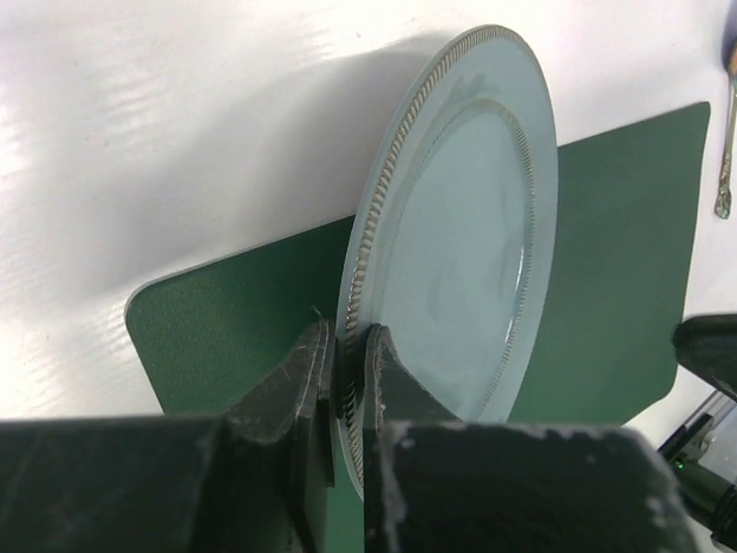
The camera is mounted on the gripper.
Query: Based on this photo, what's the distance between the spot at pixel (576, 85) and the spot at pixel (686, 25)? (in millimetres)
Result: 120 mm
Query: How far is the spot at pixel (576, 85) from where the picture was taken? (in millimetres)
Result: 270 mm
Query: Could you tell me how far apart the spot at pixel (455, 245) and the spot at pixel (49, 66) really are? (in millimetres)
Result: 164 mm
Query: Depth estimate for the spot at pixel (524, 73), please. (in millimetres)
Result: 212 mm
